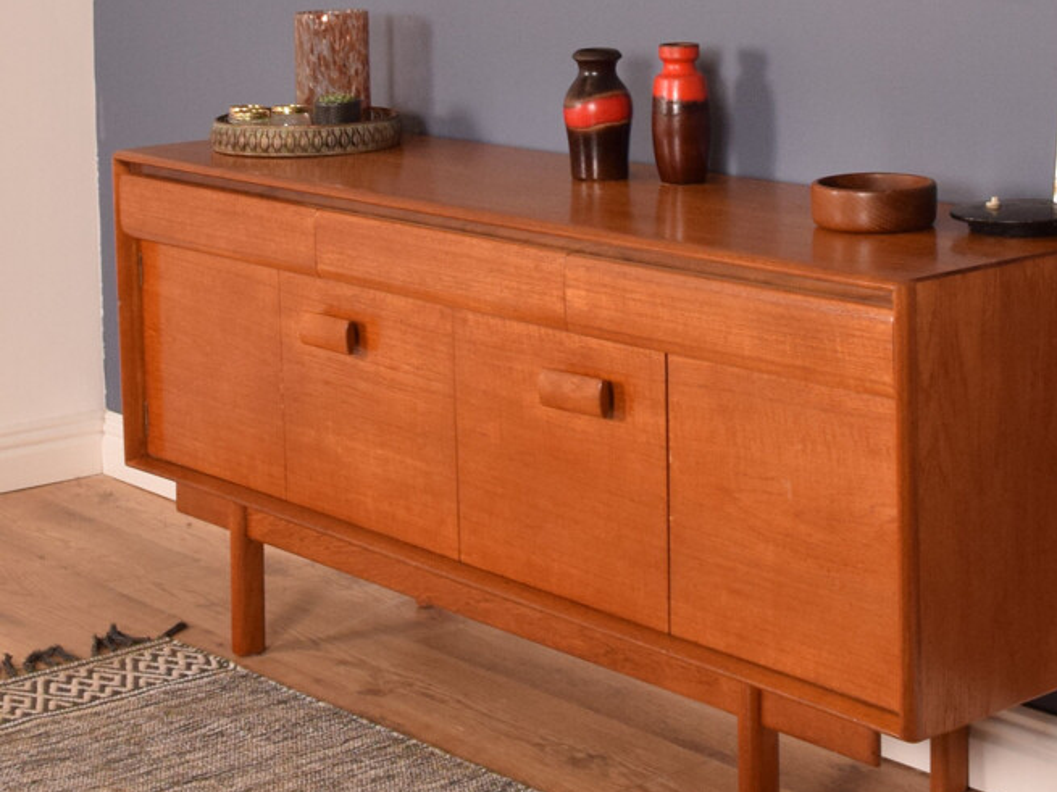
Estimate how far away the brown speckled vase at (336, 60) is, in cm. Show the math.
Opposite edges: (313, 10), (313, 107)
Actual span ≈ 16.6 cm
Span in the image = 107 - 10 = 97 px
Focal length ≈ 1890 px
Distance from the camera = focal length * actual span / span in the image = 1890 * 16.6 / 97 = 323.4 cm
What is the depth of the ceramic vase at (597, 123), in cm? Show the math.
Opposite edges: (597, 47), (597, 182)
Actual span ≈ 19.6 cm
Span in the image = 182 - 47 = 135 px
Distance from the camera = focal length * actual span / span in the image = 1890 * 19.6 / 135 = 274.4 cm
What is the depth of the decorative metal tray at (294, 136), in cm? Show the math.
Opposite edges: (209, 139), (402, 130)
Actual span ≈ 31.6 cm
Span in the image = sqrt((402 - 209)^2 + (139 - 130)^2) = 193 px
Distance from the camera = focal length * actual span / span in the image = 1890 * 31.6 / 193 = 309.5 cm
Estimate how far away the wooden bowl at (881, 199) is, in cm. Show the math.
Opposite edges: (809, 203), (937, 203)
Actual span ≈ 15.4 cm
Span in the image = 937 - 809 = 128 px
Distance from the camera = focal length * actual span / span in the image = 1890 * 15.4 / 128 = 227.4 cm
